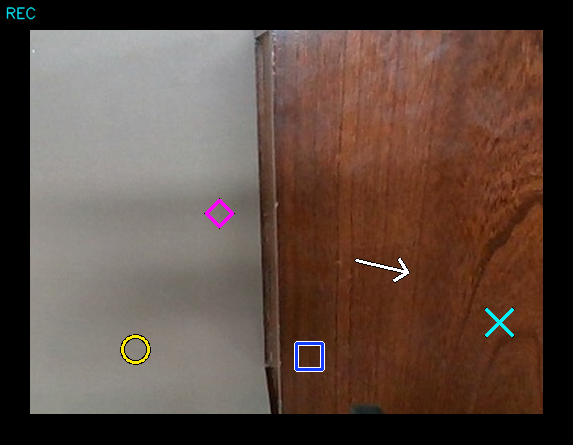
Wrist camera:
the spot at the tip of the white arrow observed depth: 375 mm.
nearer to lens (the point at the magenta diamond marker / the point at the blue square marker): The point at the blue square marker.
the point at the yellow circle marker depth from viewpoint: 600 mm.
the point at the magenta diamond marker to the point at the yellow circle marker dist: 171 mm.
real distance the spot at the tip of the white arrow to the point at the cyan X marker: 70 mm.
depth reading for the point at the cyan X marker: 391 mm.
